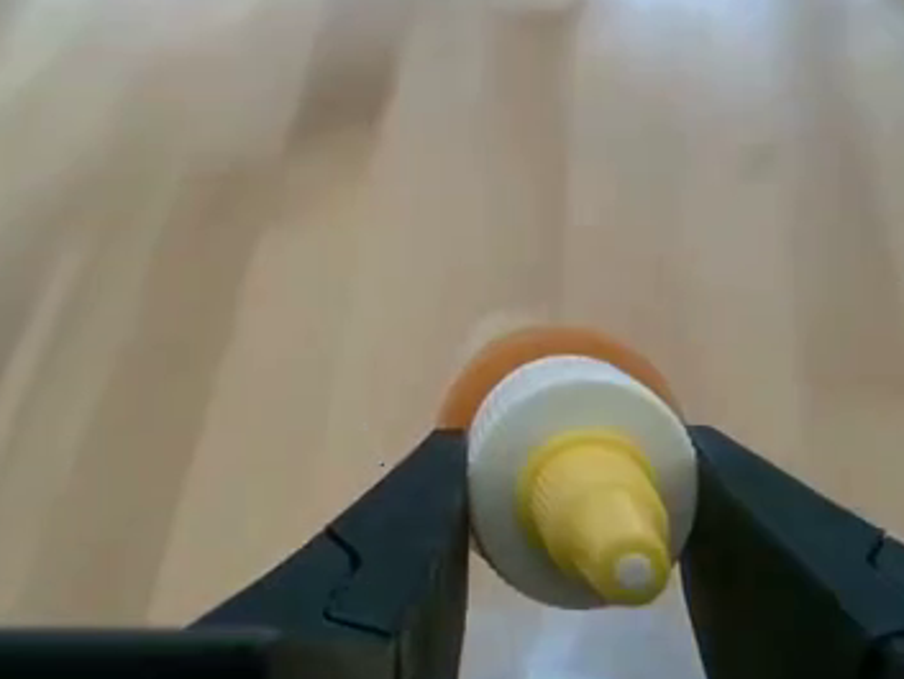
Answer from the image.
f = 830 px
The estimate for the length of the yellow cap @ (587, 495) is 2.0 cm.
For the yellow cap @ (587, 495), the width is 1.3 cm.
Looking through the camera, the yellow cap @ (587, 495) is about 8.4 cm away.
